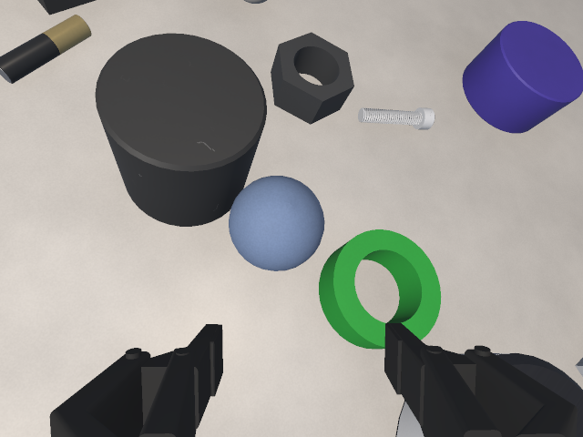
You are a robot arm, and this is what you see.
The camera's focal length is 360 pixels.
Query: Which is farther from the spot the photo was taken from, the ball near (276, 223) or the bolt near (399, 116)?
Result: bolt
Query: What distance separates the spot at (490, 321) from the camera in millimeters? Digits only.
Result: 186
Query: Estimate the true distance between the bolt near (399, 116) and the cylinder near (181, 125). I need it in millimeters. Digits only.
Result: 134
